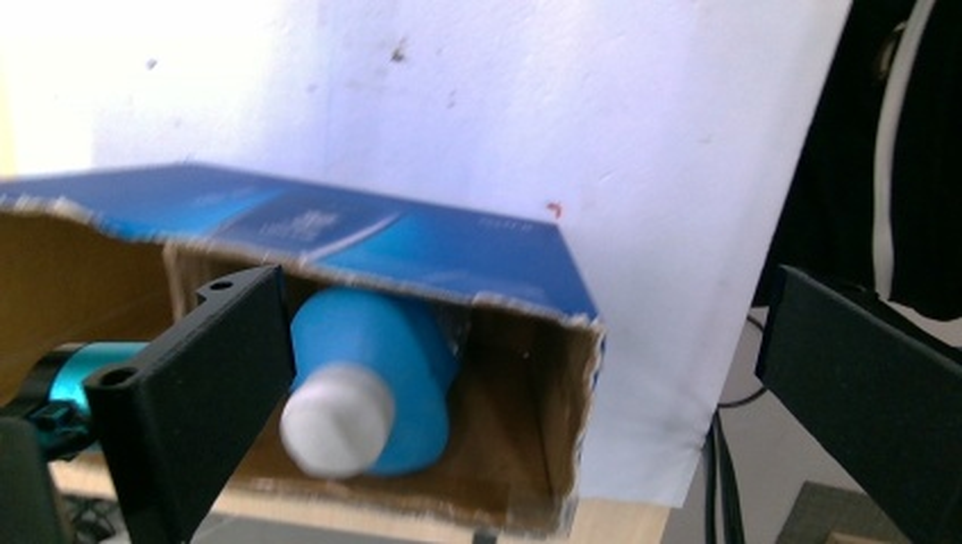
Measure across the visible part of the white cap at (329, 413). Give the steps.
Real span ~ 3.2 cm
Edge pixels: (301, 388), (377, 456)
Apparent span = sqrt((377 - 301)**2 + (456 - 388)**2) = 102 px
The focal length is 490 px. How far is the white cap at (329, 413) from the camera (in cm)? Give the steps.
Depth = focal length * real span / apparent span = 490 * 3.2 / 102 = 15.4 cm
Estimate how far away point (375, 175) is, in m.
0.319
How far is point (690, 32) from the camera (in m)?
0.291
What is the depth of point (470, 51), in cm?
29.7
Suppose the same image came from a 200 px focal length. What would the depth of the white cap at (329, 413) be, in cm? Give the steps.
Depth = focal length * real span / apparent span = 200 * 3.2 / 102 = 6.3 cm
